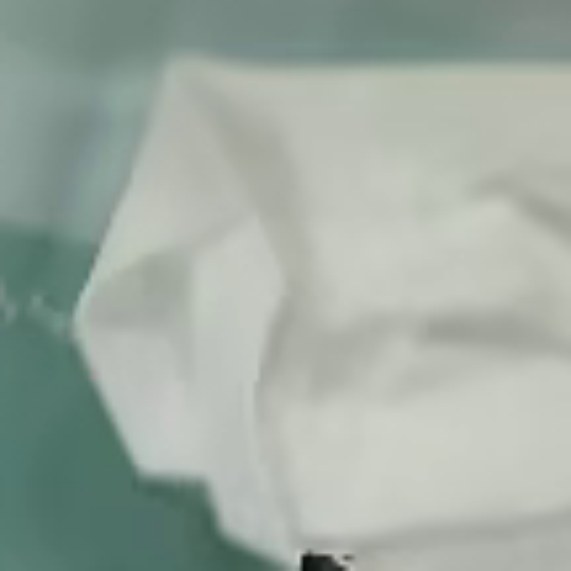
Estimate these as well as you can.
Q: closest to cam between pixel (541, 81) and pixel (44, 235)? Use a full sentence.
A: Of pixel (541, 81) and pixel (44, 235), the lower depth value goes to pixel (44, 235).
Q: Range to pixel (330, 452)? Use a full sentence.
A: Measured from the camera, pixel (330, 452) is 32.2 centimeters away.
Q: How far off is pixel (547, 436) from whoever took this picture? Use a full sentence.
A: The image puts pixel (547, 436) at a depth of 35.1 centimeters.
Q: Please report the distance between the lens and pixel (452, 103). Use a full sentence.
A: From the lens, pixel (452, 103) is about 32.6 centimeters away.
